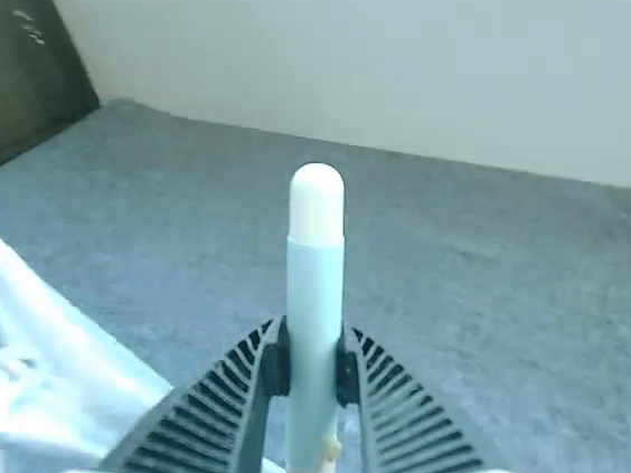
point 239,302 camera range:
38.9 cm
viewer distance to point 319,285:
11.1 cm
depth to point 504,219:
41.5 cm
